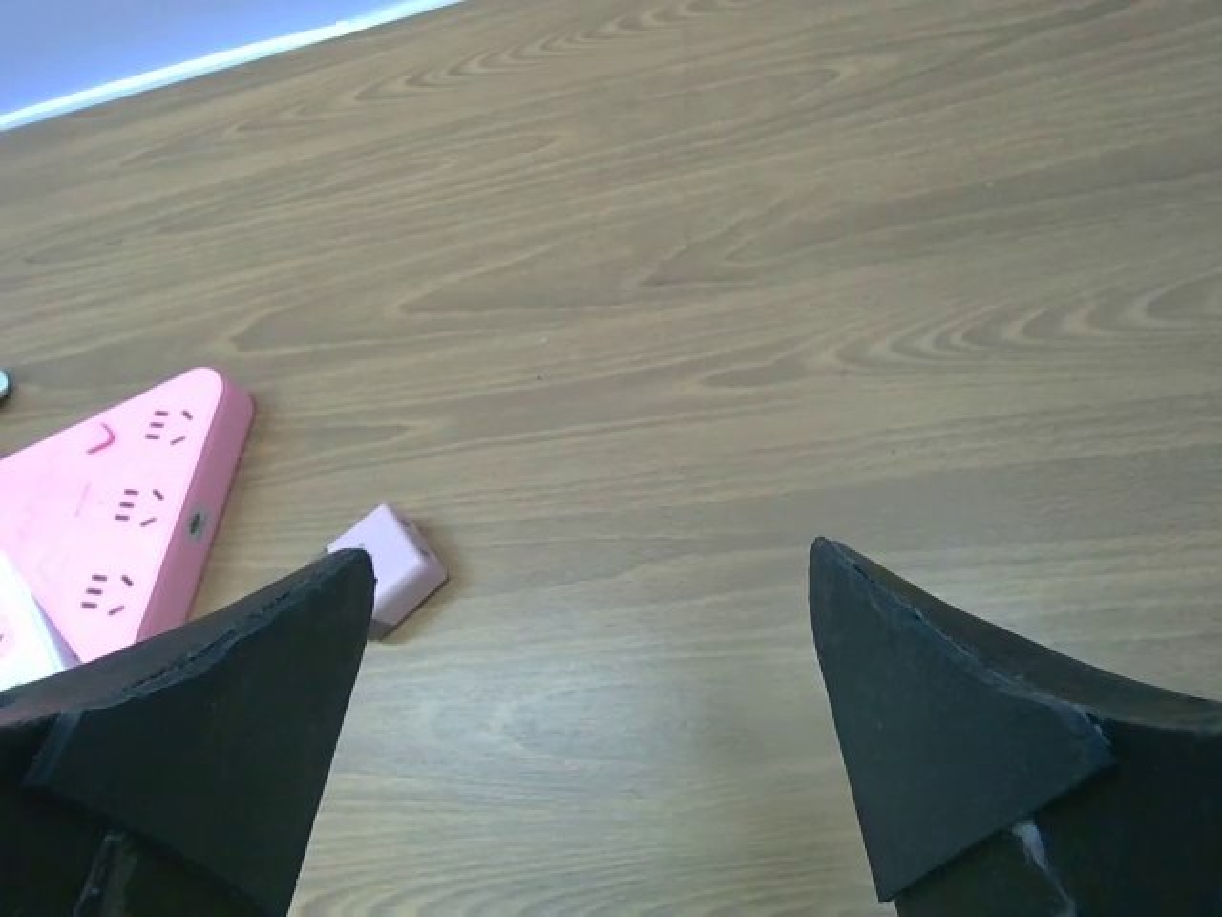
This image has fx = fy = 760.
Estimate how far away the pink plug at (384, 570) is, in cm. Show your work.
Real span ≈ 4.3 cm
Endpoints: (351, 529), (414, 609)
Apparent span = √((414 − 351)² + (609 − 529)²) = 102 px
Distance = focal length × real span / apparent span = 760 × 4.3 / 102 = 32.0 cm
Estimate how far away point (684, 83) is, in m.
0.40
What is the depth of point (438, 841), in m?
0.29
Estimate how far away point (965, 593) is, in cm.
26.9
